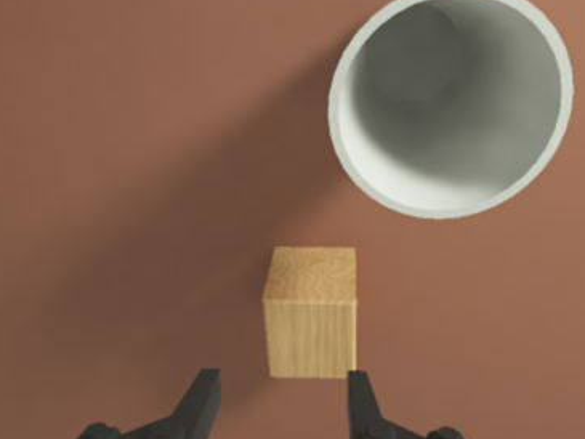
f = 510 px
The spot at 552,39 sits 13.4 cm from the camera.
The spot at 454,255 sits 27.9 cm from the camera.
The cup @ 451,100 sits 22.1 cm from the camera.
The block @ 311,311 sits 24.3 cm from the camera.
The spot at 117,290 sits 31.3 cm from the camera.
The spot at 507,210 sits 26.3 cm from the camera.
